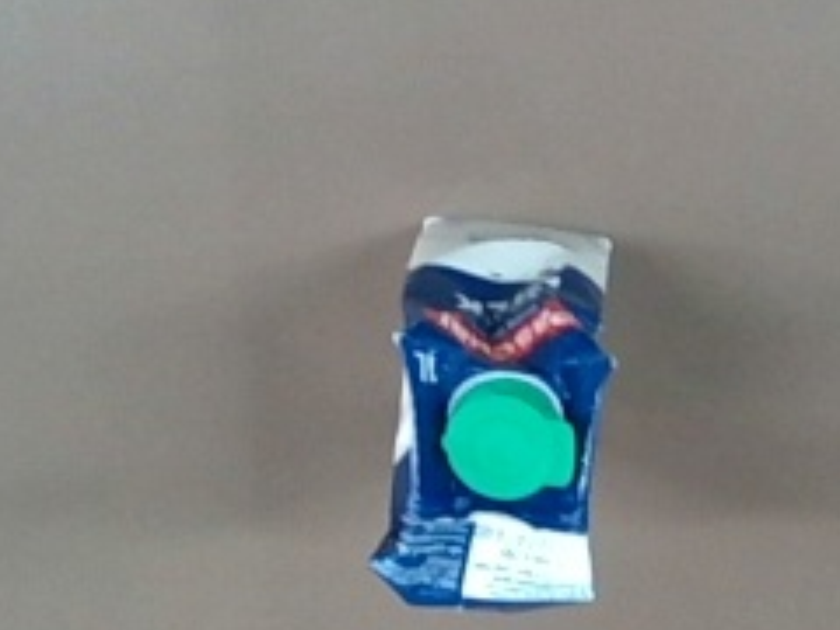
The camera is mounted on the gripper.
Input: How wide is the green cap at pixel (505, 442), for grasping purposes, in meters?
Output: 0.03
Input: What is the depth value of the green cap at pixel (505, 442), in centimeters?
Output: 36
